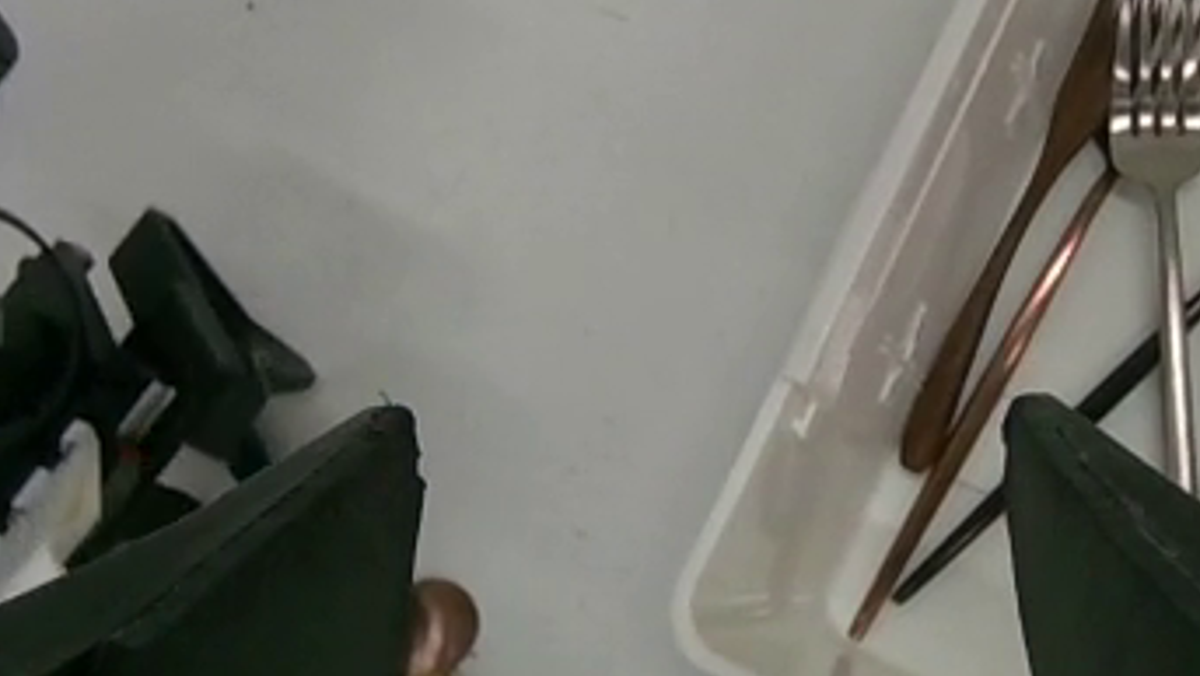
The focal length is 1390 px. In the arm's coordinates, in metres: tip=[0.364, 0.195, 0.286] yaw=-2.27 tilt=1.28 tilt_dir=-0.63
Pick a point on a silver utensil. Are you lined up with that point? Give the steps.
Silver utensil: at (1177, 15)
Spot straight below the gripper: (984, 664)
Gap right in the image ≈ 0.074 m
Gap up in the image ≈ 0.180 m
Image right, in the arm's axes = (cos(yaw), sin(yaw)) = (cos(-2.27), sin(-2.27)) = (-0.644, -0.765)
Image up, in the arm's axes = (-sin(yaw), cos(yaw)) = (0.765, -0.644)
Move = gap right × image right + gap up × image up = 0.074 × (-0.644, -0.765) + 0.180 × (0.765, -0.644) = (0.090, -0.173) m
New position = tip + move = (0.364, 0.195) + (0.090, -0.173) = (0.454, 0.022) m
Distance to move = √(0.090² + (-0.173)²) = 0.195 m
Lined up (within 0.02 m)? 0.195 ≥ 0.02, so no
